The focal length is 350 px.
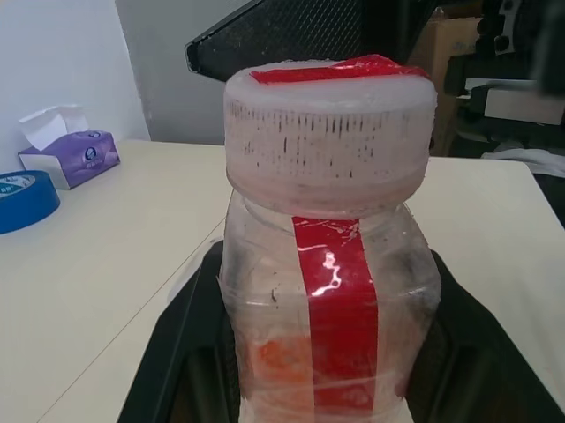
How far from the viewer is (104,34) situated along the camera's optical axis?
2.370 feet

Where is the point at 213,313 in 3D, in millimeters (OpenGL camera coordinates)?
(-13, -18, -62)

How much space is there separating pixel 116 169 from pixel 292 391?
2.205ft

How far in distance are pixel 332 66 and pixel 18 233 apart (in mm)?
555

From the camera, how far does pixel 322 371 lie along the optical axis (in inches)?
2.48

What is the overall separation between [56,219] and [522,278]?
1.881 feet

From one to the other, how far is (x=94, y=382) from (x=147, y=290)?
101mm

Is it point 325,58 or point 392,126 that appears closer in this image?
point 392,126

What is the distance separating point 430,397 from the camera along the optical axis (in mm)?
63

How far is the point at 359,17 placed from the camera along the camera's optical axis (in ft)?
0.29

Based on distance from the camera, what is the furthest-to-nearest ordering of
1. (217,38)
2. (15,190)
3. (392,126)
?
(15,190) > (217,38) > (392,126)

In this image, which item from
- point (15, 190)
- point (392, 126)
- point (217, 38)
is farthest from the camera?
point (15, 190)

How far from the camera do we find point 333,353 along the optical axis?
0.06 metres

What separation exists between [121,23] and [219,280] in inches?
34.04

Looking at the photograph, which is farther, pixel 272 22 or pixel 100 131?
pixel 100 131

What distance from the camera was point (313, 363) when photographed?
0.204 ft

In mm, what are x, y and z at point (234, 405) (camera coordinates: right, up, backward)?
(-10, -37, -67)

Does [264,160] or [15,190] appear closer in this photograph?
[264,160]

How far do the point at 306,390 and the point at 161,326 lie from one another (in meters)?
0.03

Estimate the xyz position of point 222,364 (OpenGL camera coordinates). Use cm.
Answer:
(-1.1, -2.6, -6.0)

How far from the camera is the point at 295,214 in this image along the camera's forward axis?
0.199 ft

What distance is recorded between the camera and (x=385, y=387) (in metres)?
0.07

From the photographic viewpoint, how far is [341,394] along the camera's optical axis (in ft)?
0.21
